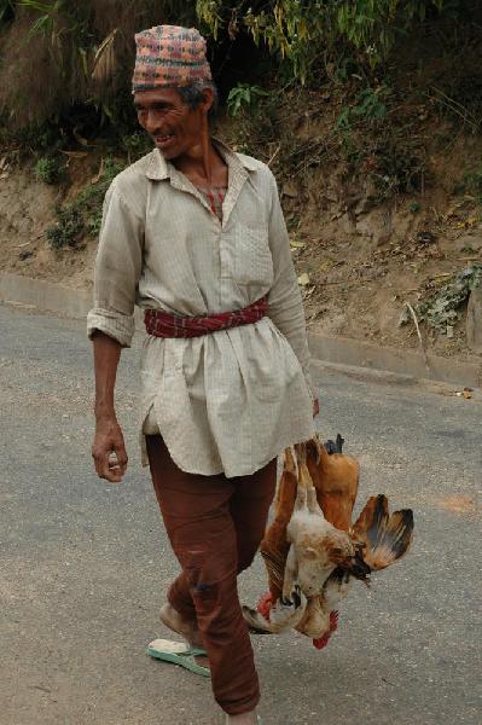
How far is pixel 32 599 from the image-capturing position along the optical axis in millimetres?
4586

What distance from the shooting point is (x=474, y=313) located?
8523 mm

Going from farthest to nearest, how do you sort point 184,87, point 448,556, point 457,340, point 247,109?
point 247,109
point 457,340
point 448,556
point 184,87

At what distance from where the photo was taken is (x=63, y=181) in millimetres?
12445

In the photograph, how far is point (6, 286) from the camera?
1144 centimetres

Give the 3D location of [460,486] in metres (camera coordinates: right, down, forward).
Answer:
(1.07, 0.60, 5.97)

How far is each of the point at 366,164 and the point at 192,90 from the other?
6994 mm

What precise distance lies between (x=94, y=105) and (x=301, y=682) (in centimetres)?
905

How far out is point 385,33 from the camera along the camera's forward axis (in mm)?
9320

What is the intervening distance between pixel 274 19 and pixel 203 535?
705 centimetres

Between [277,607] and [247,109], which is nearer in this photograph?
[277,607]

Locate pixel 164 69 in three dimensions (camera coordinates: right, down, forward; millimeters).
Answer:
(-200, -770, 3225)

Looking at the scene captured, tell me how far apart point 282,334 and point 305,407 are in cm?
25

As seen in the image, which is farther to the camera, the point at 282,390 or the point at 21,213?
the point at 21,213

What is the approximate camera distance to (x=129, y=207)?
3.31 meters

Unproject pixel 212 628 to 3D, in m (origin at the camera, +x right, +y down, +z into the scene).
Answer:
(-0.08, 0.74, 3.38)

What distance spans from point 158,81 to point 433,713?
2.05 meters

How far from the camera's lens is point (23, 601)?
4574 mm

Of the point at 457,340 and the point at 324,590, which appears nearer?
the point at 324,590

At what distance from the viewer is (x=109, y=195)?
3350 millimetres

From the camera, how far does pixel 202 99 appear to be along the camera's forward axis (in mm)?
3295

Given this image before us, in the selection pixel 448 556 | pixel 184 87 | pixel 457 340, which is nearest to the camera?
pixel 184 87

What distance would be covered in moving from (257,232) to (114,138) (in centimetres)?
930
